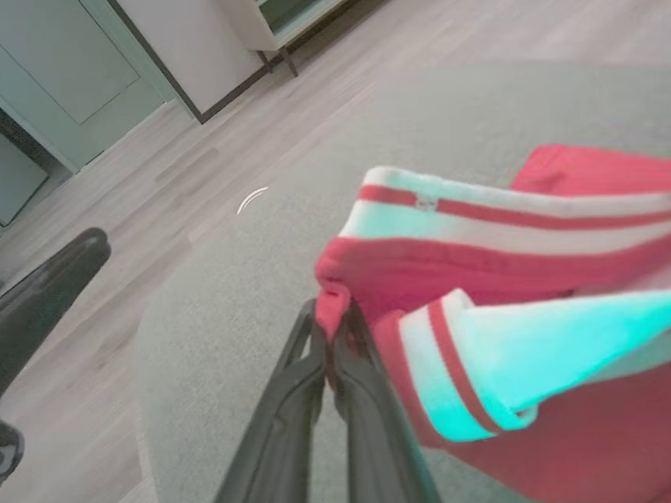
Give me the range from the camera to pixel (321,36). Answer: 2.10 meters
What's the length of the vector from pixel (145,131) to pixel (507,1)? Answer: 2.19 meters
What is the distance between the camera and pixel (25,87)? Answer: 2.32 meters
